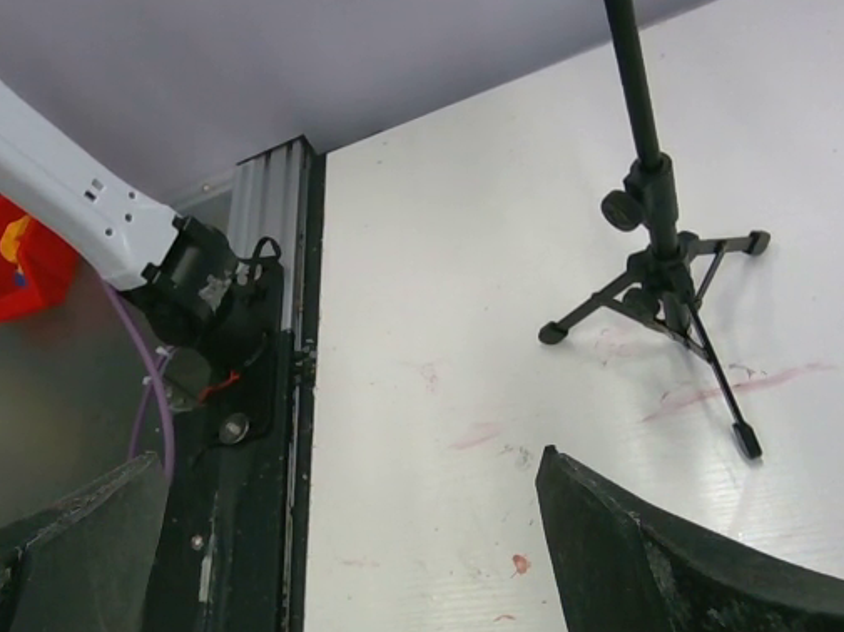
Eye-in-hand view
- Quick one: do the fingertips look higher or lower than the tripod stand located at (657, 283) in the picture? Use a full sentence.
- In the picture, the fingertips appear lower than the tripod stand located at (657, 283).
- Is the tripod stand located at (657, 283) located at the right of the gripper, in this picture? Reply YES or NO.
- YES
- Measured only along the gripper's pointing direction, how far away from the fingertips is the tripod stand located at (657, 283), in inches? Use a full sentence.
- The along-axis distance from the fingertips to the tripod stand located at (657, 283) works out to 8.1 in.
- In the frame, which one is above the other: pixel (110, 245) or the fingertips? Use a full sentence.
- Pixel (110, 245) appears above the fingertips in the frame.
